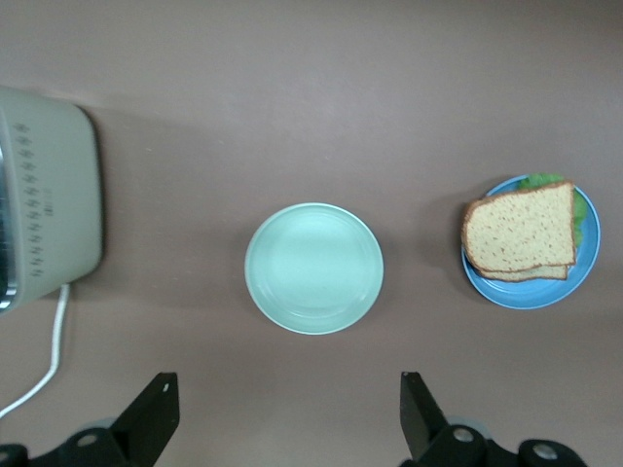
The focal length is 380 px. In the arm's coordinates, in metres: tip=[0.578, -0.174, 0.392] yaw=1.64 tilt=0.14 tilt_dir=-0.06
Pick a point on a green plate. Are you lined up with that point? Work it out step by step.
Green plate: at (314, 258)
Going straight down, the gripper lands at: (312, 218)
Gap right in the image ≈ 0.002 m
Gap up in the image ≈ -0.060 m
Image right, in the arm's axes = (cos(yaw), sin(yaw)) = (cos(1.64), sin(1.64)) = (-0.069, 0.998)
Image up, in the arm's axes = (-sin(yaw), cos(yaw)) = (-0.998, -0.069)
Move = gap right × image right + gap up × image up = 0.002 × (-0.069, 0.998) + (-0.060) × (-0.998, -0.069) = (0.060, 0.006) m
Target = tip + move = (0.578, -0.174) + (0.060, 0.006) = (0.638, -0.168) m
Length of the move = √(0.060² + 0.006²) = 0.060 m
Lined up (within 0.02 m)? 0.060 ≥ 0.02, so no
